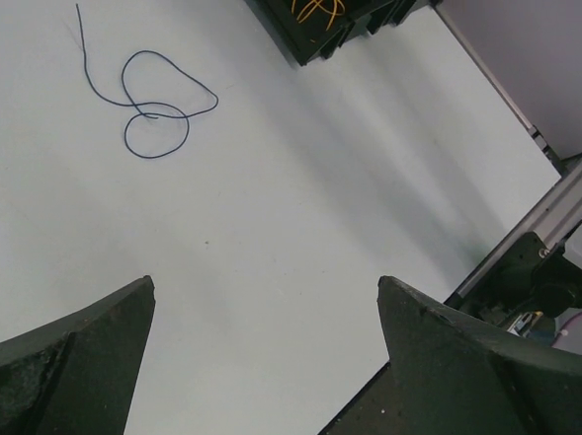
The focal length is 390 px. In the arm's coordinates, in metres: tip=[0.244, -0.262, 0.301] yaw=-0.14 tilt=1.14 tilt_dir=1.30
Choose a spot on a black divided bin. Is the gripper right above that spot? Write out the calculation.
Black divided bin: pixel (312, 27)
Where the gripper would land: (197, 318)
Offset right in the image ≈ 0.123 m
Offset up in the image ≈ 0.356 m
Image right, in the arm's axes = (cos(yaw), sin(yaw)) = (cos(-0.14), sin(-0.14)) = (0.990, -0.140)
Image up, in the arm's axes = (-sin(yaw), cos(yaw)) = (0.140, 0.990)
Move = offset right × image right + offset up × image up = 0.123 × (0.990, -0.140) + 0.356 × (0.140, 0.990) = (0.172, 0.335) m
New position = tip + move = (0.244, -0.262) + (0.172, 0.335) = (0.416, 0.073) m
Distance to move = √(0.172² + 0.335²) = 0.377 m
Lined up (within 0.02 m)? 0.377 ≥ 0.02, so no
